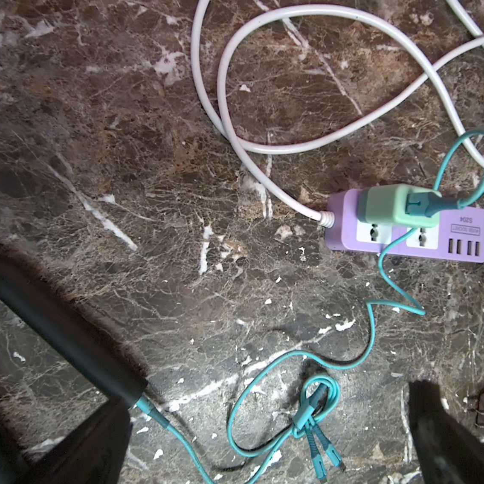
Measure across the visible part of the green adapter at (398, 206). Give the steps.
Physical span ~ 2.6 cm
Edges: (397, 224), (400, 184)
Span in the image = sqrt((400 - 397)**2 + (224 - 184)**2) = 40 px
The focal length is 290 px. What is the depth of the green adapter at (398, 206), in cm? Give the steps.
Distance from the camera = focal length * physical span / span in the image = 290 * 2.6 / 40 = 18.9 cm
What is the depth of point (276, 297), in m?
0.257
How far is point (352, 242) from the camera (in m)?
0.241
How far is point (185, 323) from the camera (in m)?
0.238
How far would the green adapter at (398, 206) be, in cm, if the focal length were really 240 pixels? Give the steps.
Distance from the camera = focal length * physical span / span in the image = 240 * 2.6 / 40 = 15.6 cm
